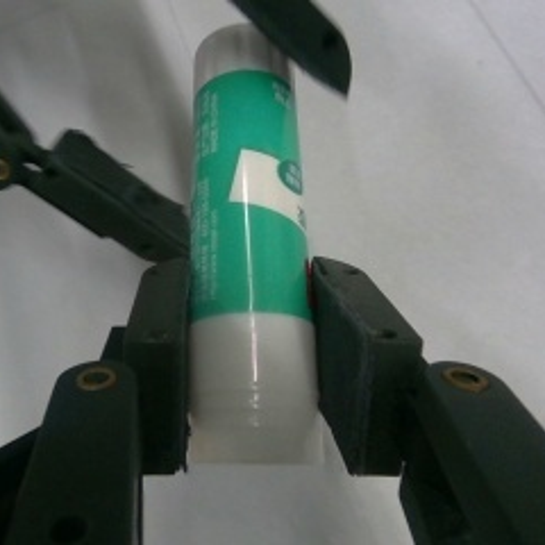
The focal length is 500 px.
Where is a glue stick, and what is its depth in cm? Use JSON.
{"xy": [250, 328], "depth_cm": 7.6}
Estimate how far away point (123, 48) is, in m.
0.18
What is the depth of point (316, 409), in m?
0.08
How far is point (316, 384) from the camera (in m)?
0.08
